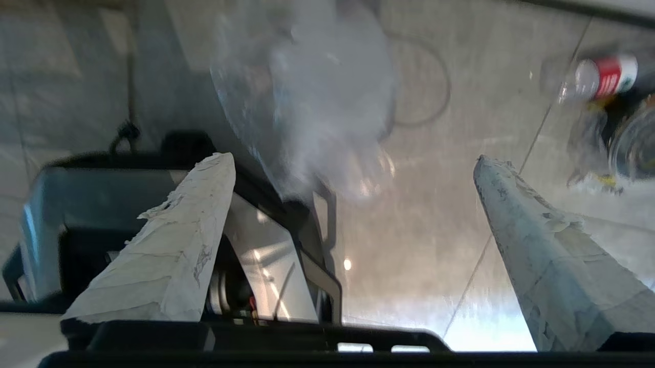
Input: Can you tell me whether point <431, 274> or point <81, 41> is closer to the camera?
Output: point <81, 41>
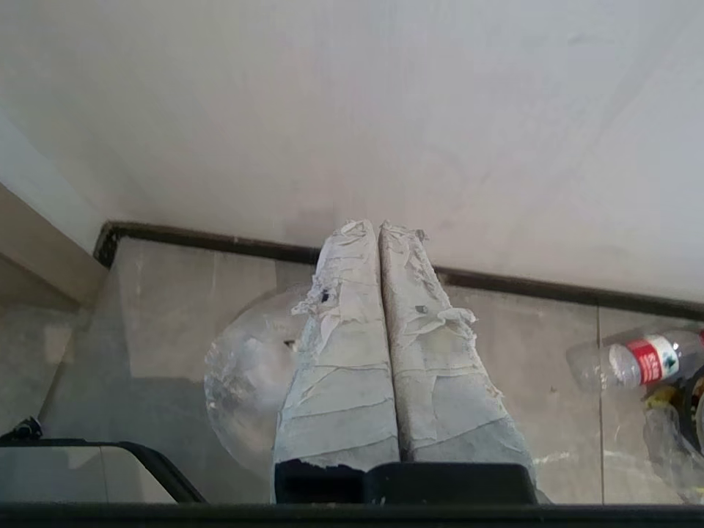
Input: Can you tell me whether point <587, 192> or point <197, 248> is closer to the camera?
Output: point <587, 192>
